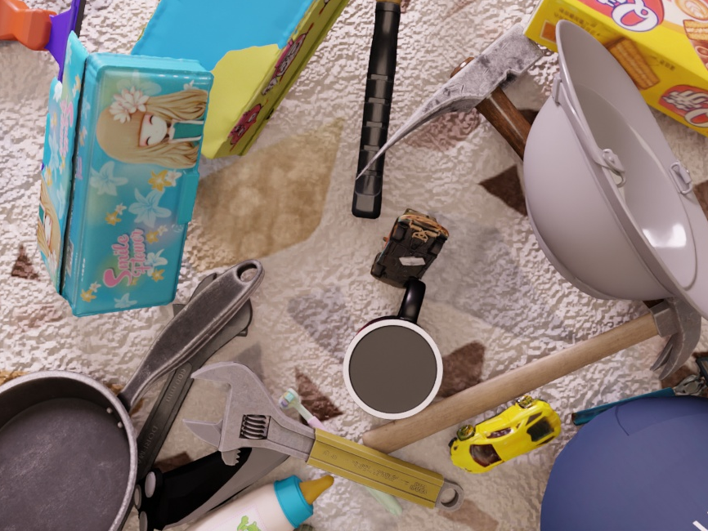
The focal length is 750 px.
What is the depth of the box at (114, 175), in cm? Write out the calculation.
Edge pixels: (134, 54), (96, 314)
Real span ≈ 22.6 cm
Apparent span = √((134 − 96)² + (314 − 54)²) = 263 px
Depth = focal length × real span / apparent span = 750 × 22.6 / 263 = 64.4 cm
